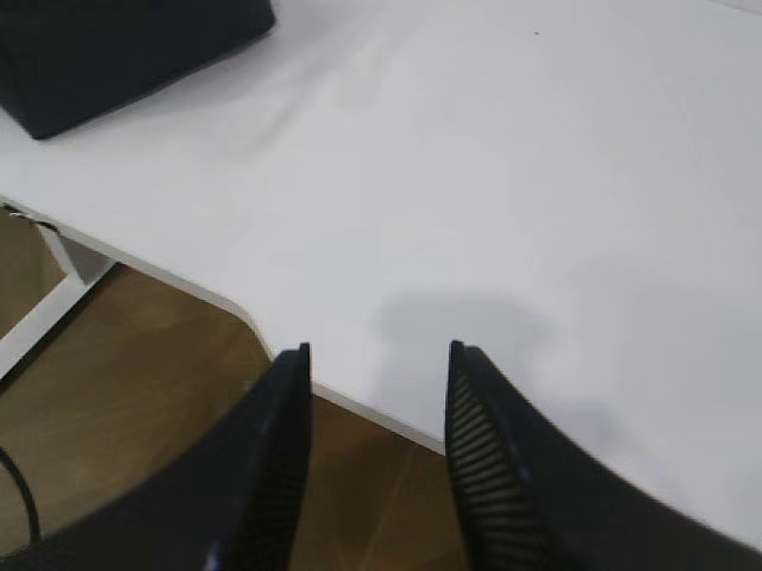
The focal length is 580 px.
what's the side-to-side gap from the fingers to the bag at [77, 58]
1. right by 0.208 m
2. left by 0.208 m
2
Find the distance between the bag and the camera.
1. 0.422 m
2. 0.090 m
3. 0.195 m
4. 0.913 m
1
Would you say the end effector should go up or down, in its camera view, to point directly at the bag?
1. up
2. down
1
